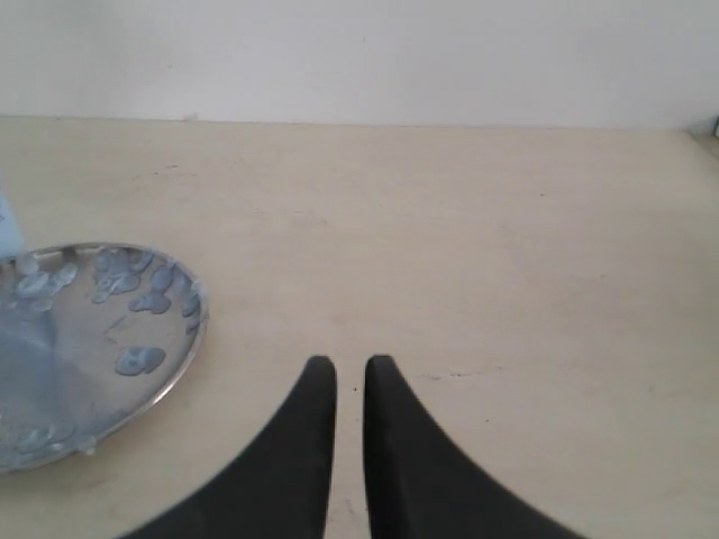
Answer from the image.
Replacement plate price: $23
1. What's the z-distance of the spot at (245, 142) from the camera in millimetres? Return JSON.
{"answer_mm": 619}
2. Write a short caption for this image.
A gripper above a mostly bare tabletop with a round, blotchy metallic plate.
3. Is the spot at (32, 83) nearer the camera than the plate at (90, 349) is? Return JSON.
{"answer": false}
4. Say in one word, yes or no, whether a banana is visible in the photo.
No
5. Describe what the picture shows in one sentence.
Two dark gripper fingers reach over a light tan surface, with a round silvery plate marked by bluish blotches at the left and a pale wall behind.
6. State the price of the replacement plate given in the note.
$23
